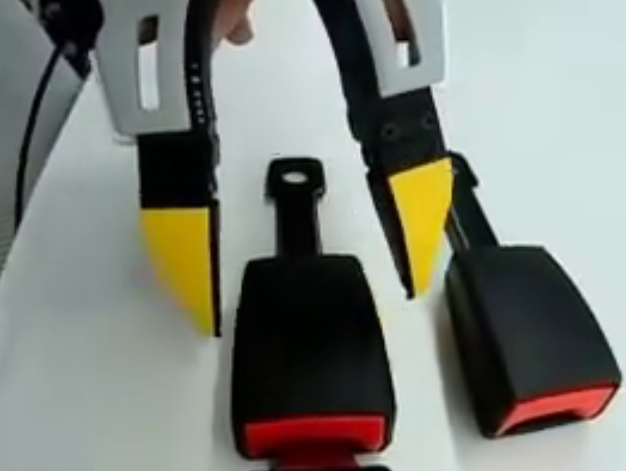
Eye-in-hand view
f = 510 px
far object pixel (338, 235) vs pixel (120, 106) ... pixel (338, 235)
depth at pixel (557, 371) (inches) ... 5.9
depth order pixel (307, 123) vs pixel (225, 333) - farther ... pixel (307, 123)
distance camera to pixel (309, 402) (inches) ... 5.6
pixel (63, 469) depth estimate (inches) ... 6.0
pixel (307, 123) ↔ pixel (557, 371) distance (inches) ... 8.5
